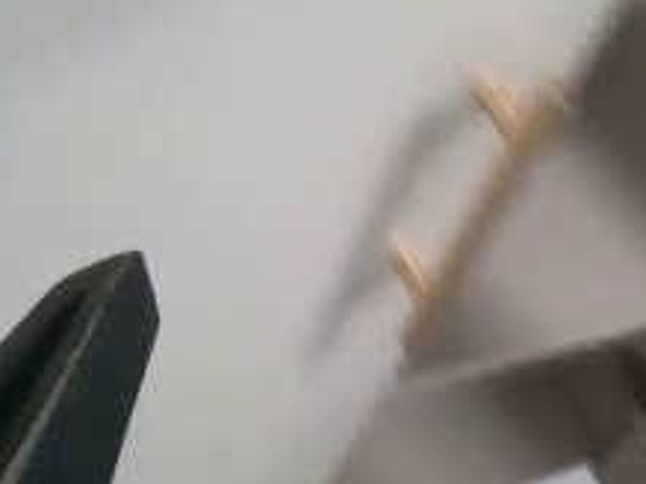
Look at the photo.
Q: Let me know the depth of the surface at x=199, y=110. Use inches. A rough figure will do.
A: Approximately 9 in
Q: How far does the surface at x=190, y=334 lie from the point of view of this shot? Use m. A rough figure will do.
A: Approximately 0.34 m
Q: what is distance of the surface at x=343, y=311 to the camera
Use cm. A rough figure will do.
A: Approximately 38 cm
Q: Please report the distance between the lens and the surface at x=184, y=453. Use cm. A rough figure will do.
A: Approximately 45 cm
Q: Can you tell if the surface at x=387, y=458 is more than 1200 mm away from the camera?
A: No
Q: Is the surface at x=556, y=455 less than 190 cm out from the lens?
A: Yes
